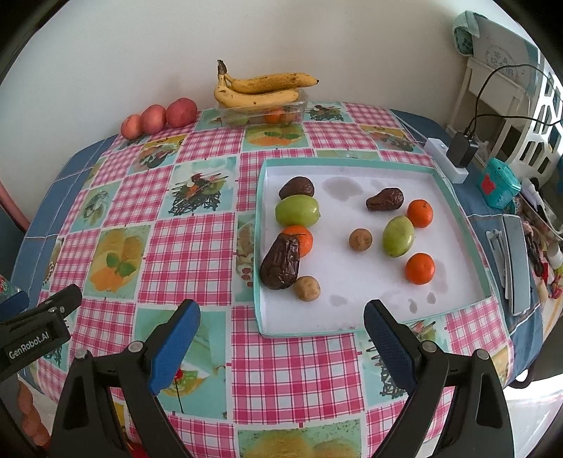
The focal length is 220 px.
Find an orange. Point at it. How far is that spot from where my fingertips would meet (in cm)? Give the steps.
Where the fingertips would meet: at (282, 301), depth: about 12.9 cm
Orange: at (301, 238), depth: about 22.0 cm
Forward = object depth - fingertip depth = 22.0 - 12.9 = 9.1 cm
Right of the fingertips: about 2.0 cm
Down from the fingertips: about -4.0 cm
Total distance = sqrt(forward^2 + right^2 + down^2) = sqrt(9.1^2 + 2.0^2 + (-4.0)^2) = 10.1 cm
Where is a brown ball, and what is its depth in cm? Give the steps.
Location: (307, 288)
Opposite edges: (303, 275), (310, 301)
Size in the image = sqrt((310 - 303)^2 + (301 - 275)^2) = 27 px
True size: about 2.5 cm
Distance = focal length * true size / size in the image = 220 * 2.5 / 27 = 20.4 cm
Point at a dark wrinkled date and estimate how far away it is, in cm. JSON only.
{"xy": [280, 263], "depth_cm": 19.9}
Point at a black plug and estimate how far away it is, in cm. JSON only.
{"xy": [454, 155], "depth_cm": 29.6}
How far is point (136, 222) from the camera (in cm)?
28.0
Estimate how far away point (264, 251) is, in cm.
24.5
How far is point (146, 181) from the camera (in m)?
0.328
